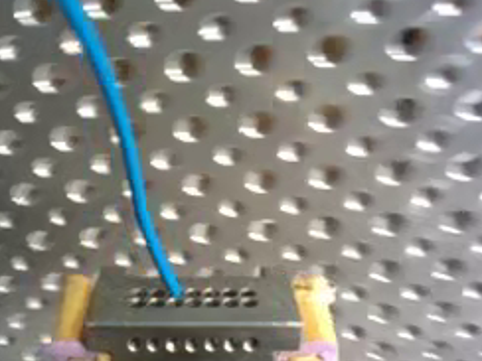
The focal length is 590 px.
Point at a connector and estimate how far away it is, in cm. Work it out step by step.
Position in the image: (190, 336)
Opposite edges: (83, 316), (299, 316)
Size in pixels = 299 - 83 = 216 px
True size ≈ 4.2 cm
Distance = focal length × true size / size in pixels = 590 × 4.2 / 216 = 11.5 cm
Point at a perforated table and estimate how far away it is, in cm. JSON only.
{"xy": [409, 156], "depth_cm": 17.7}
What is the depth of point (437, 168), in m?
0.178
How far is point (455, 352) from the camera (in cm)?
22.2
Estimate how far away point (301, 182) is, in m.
0.186
